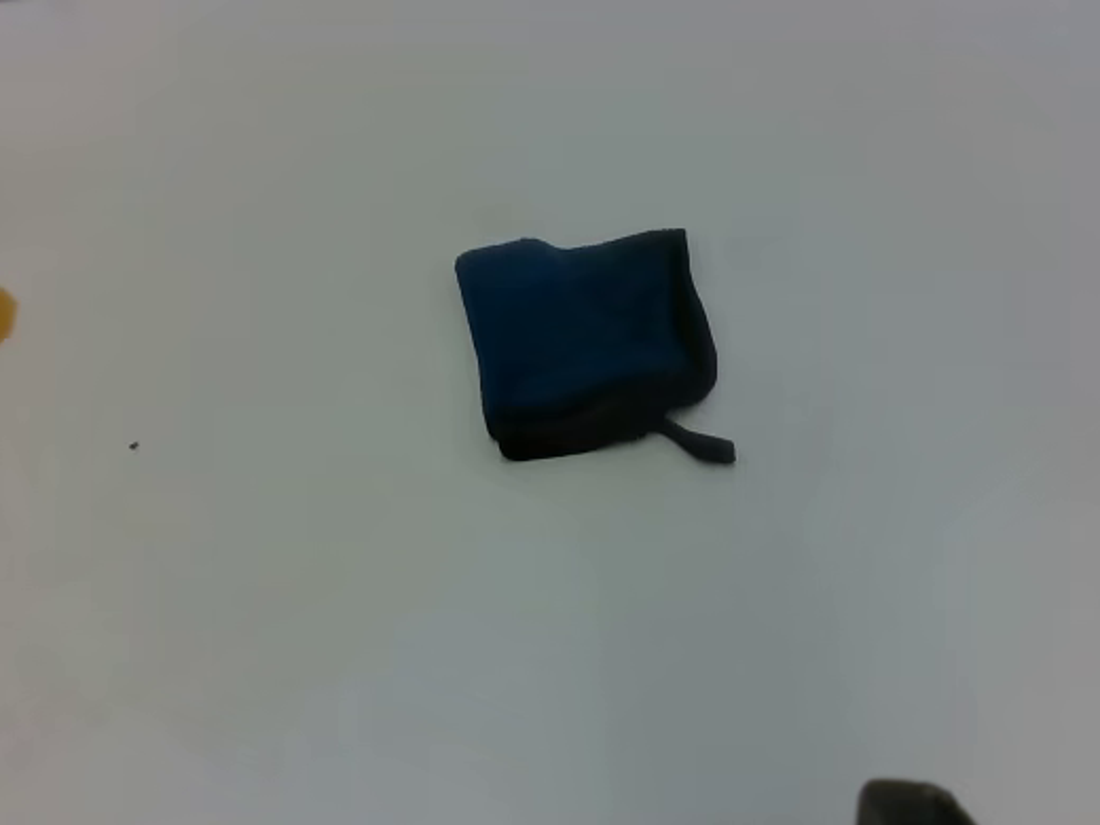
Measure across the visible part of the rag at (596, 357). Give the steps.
Physical span ~ 10.5 cm
Edge pixels: (481, 380), (709, 335)
Span in the image = sqrt((709 - 481)**2 + (380 - 335)**2) = 232 px
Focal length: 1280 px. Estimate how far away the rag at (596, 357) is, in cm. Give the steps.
Depth = focal length * physical span / span in the image = 1280 * 10.5 / 232 = 57.9 cm
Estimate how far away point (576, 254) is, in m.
0.617
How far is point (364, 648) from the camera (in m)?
0.524
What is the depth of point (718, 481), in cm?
55.5
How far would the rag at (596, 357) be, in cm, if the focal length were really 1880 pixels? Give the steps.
Depth = focal length * physical span / span in the image = 1880 * 10.5 / 232 = 85.1 cm
